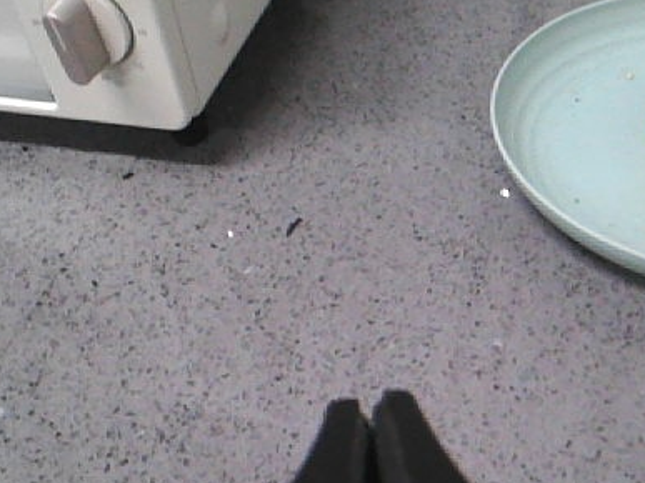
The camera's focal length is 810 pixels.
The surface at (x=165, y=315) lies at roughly 328 mm from the camera.
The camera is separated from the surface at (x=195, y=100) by 367 mm.
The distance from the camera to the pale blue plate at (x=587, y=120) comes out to 378 mm.
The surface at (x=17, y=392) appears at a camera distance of 309 mm.
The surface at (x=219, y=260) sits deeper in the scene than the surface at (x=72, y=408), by 45 mm.
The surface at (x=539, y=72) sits 392 mm from the camera.
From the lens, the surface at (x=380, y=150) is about 385 mm away.
